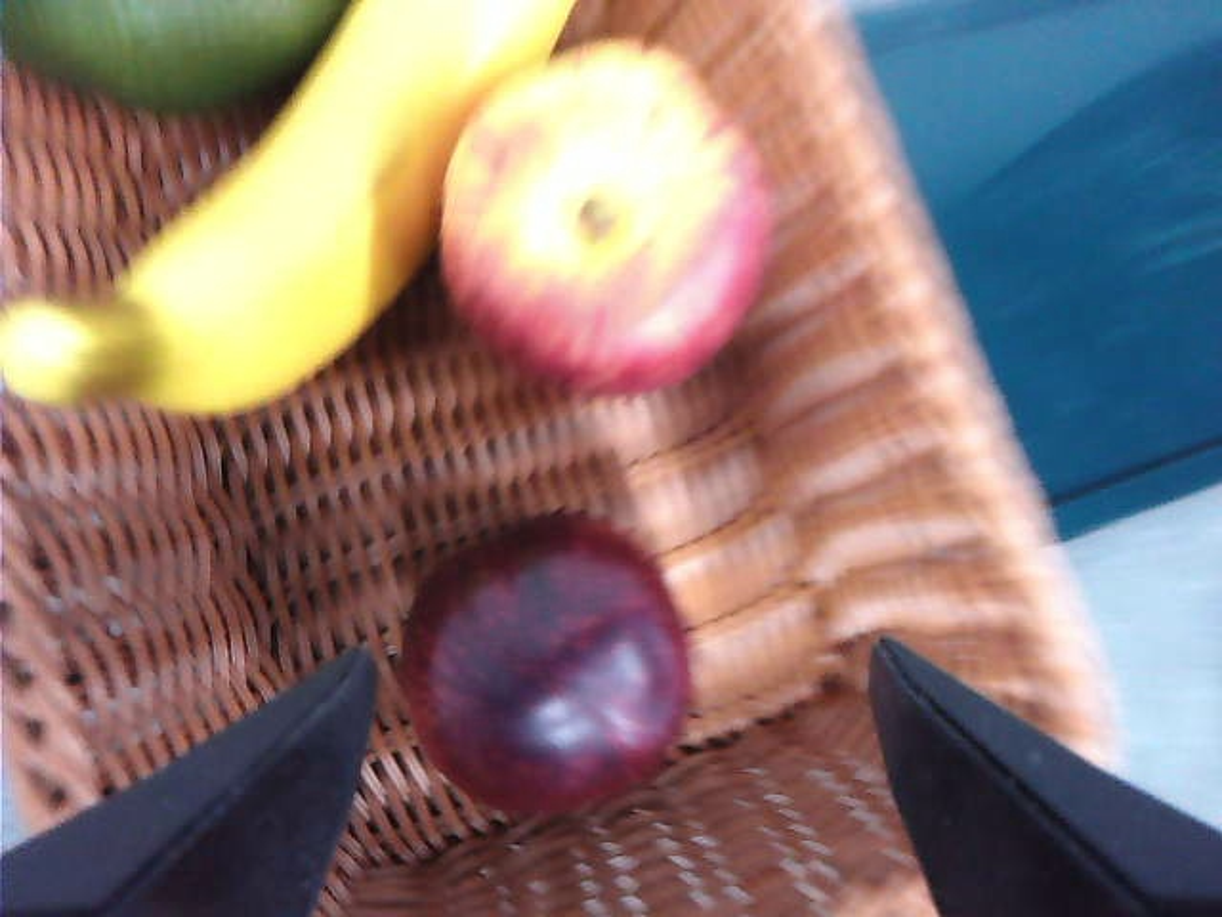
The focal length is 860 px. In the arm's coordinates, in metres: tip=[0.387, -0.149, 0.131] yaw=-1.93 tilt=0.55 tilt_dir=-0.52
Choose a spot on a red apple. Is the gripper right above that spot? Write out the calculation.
Red apple: pixel (602, 213)
Going straight down, the gripper lands at: (614, 657)
Gap right in the picture ≈ -0.003 m
Gap up in the picture ≈ 0.081 m
Picture right, in the arm's axes = (cos(yaw), sin(yaw)) = (cos(-1.93), sin(-1.93)) = (-0.352, -0.936)
Picture up, in the arm's axes = (-sin(yaw), cos(yaw)) = (0.936, -0.352)
Move = gap right * picture right + gap up * picture up = -0.003 * (-0.352, -0.936) + 0.081 * (0.936, -0.352) = (0.077, -0.026) m
Goal = tip + move = (0.387, -0.149) + (0.077, -0.026) = (0.464, -0.175) m
Distance to move = sqrt(0.077^2 + (-0.026)^2) = 0.081 m
Lined up (within 0.02 m)? 0.081 >= 0.02, so no
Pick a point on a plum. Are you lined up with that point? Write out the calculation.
Plum: pixel (547, 660)
Going straight down, the gripper lands at: (614, 657)
Gap right in the picture ≈ -0.013 m
Gap up in the picture ≈ 0.000 m
Picture right, in the arm's axes = (cos(yaw), sin(yaw)) = (cos(-1.93), sin(-1.93)) = (-0.352, -0.936)
Picture up, in the arm's axes = (-sin(yaw), cos(yaw)) = (0.936, -0.352)
Move = gap right * picture right + gap up * picture up = -0.013 * (-0.352, -0.936) + 0.000 * (0.936, -0.352) = (0.005, 0.012) m
Goal = tip + move = (0.387, -0.149) + (0.005, 0.012) = (0.392, -0.137) m
Distance to move = sqrt(0.005^2 + 0.012^2) = 0.013 m
Lined up (within 0.02 m)? 0.013 < 0.02, so yes
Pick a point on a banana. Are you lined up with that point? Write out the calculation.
Banana: pixel (289, 249)
Going straight down, the gripper lands at: (614, 657)
Gap right in the picture ≈ -0.062 m
Gap up in the picture ≈ 0.078 m
Picture right, in the arm's axes = (cos(yaw), sin(yaw)) = (cos(-1.93), sin(-1.93)) = (-0.352, -0.936)
Picture up, in the arm's axes = (-sin(yaw), cos(yaw)) = (0.936, -0.352)
Move = gap right * picture right + gap up * picture up = -0.062 * (-0.352, -0.936) + 0.078 * (0.936, -0.352) = (0.095, 0.031) m
Goal = tip + move = (0.387, -0.149) + (0.095, 0.031) = (0.482, -0.118) m
Distance to move = sqrt(0.095^2 + 0.031^2) = 0.100 m
Lined up (within 0.02 m)? 0.100 >= 0.02, so no
